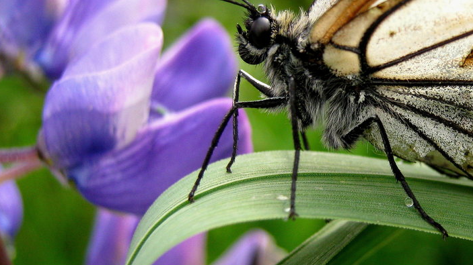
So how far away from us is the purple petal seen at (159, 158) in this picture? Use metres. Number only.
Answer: 0.073
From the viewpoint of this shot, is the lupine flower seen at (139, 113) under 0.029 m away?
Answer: no
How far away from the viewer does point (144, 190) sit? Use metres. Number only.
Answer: 0.072
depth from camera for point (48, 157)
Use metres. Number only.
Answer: 0.073
